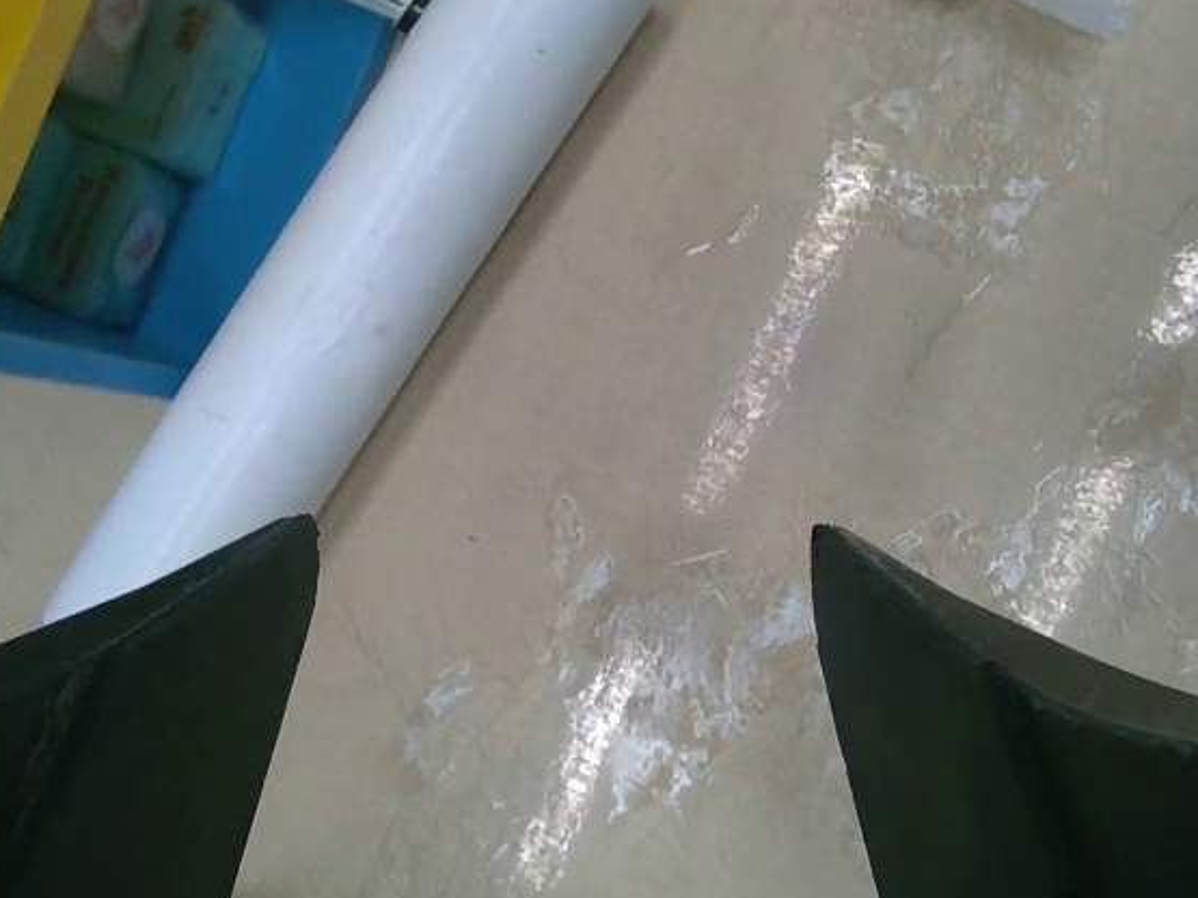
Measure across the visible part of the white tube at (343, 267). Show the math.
Physical size ≈ 6.1 cm
Endpoints: (286, 229), (437, 329)
Size in pixels = √((437 - 286)² + (329 - 229)²) = 181 px
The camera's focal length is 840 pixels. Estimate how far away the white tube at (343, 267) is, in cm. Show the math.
Distance = focal length × physical size / size in pixels = 840 × 6.1 / 181 = 28.3 cm
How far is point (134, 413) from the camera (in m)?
0.37
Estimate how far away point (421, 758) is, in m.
0.32
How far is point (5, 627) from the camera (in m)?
0.37
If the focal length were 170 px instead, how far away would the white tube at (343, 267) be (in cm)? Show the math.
Distance = focal length × physical size / size in pixels = 170 × 6.1 / 181 = 5.7 cm
